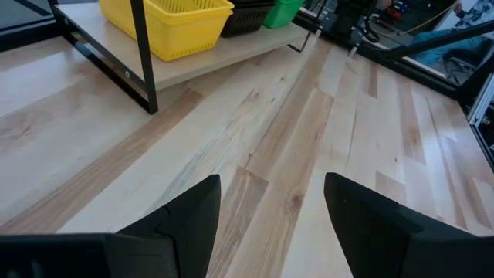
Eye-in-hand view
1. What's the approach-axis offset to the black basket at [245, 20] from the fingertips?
Approx. 0.337 m.
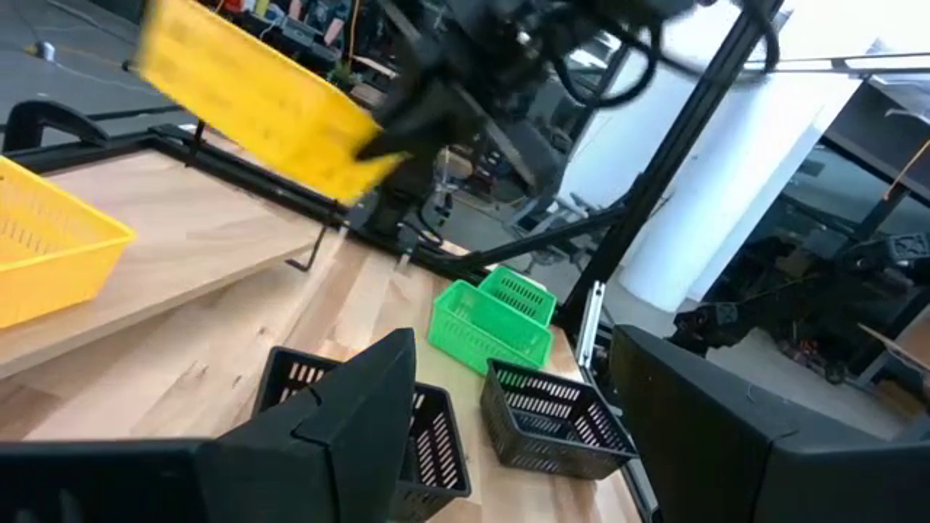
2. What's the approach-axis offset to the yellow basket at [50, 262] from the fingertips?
Approx. 0.161 m.
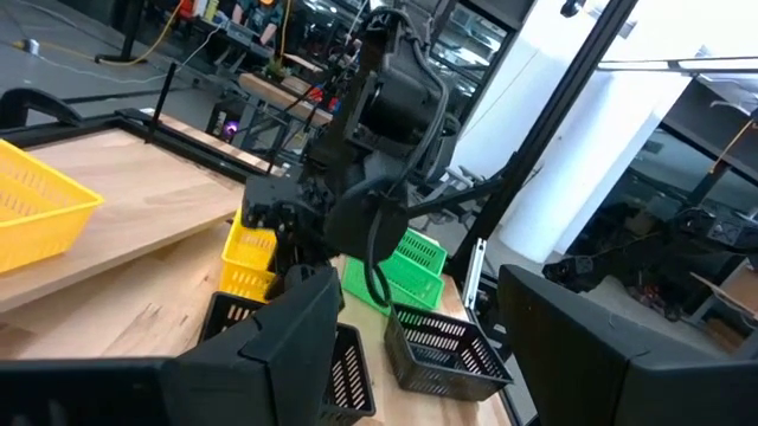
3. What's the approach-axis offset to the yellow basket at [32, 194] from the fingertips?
Approx. 0.217 m.
